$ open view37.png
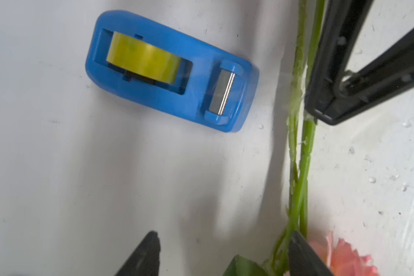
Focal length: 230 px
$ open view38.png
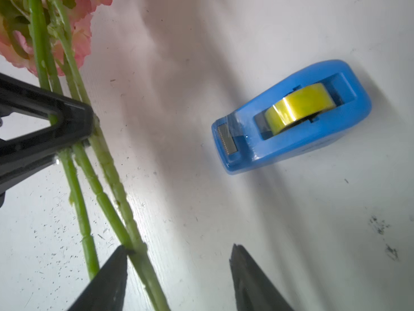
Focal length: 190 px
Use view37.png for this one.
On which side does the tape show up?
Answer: left
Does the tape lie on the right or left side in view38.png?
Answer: right
